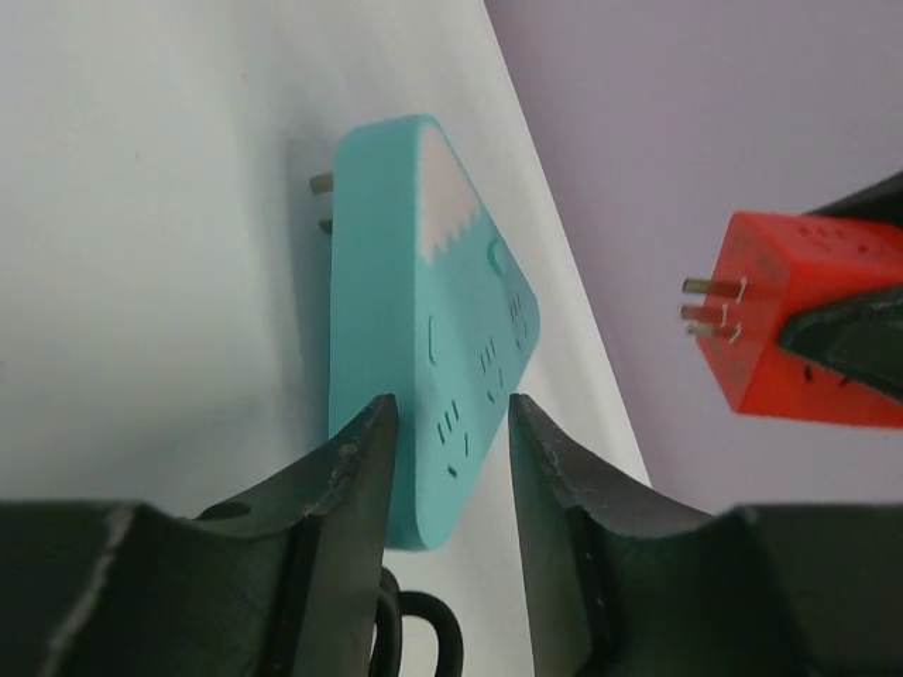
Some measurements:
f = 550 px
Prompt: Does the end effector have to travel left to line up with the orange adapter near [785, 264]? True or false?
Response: false

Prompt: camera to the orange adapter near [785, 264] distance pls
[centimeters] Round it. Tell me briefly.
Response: About 18cm.

